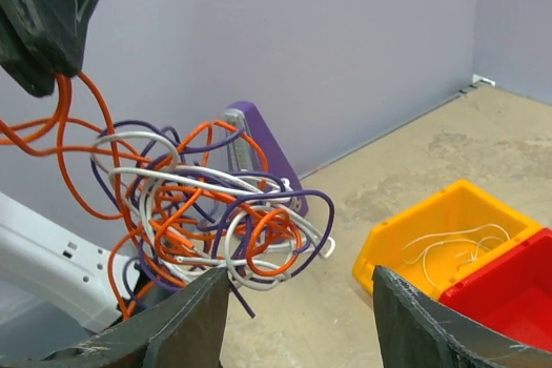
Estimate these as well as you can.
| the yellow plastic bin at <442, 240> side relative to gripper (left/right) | right |
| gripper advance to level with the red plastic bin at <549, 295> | 15.2 cm |
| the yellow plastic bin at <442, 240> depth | 54.5 cm |
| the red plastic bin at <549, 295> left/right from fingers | right by 27.8 cm |
